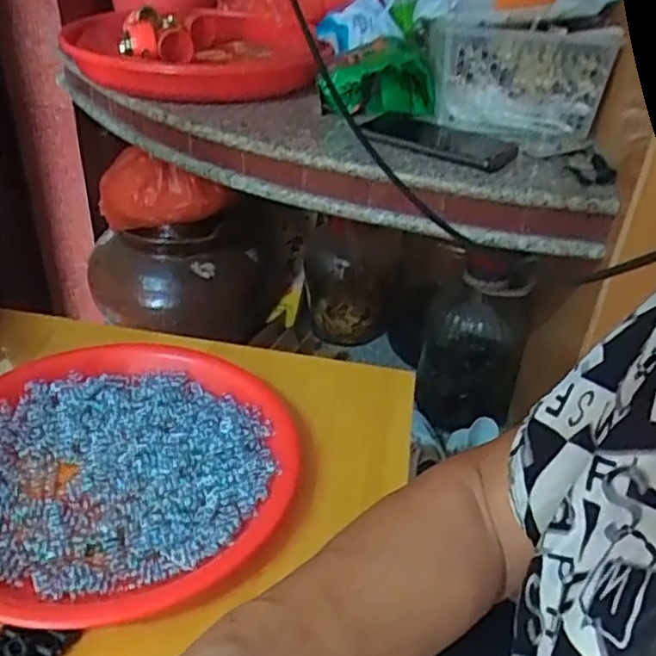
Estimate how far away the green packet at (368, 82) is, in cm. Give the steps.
Endpoints: (316, 80), (433, 80)
Physical size ≈ 14.0 cm
Size in the image = 433 - 316 = 117 px
Focal length ≈ 680 px
Depth = focal length * physical size / size in the image = 680 * 14.0 / 117 = 81.4 cm
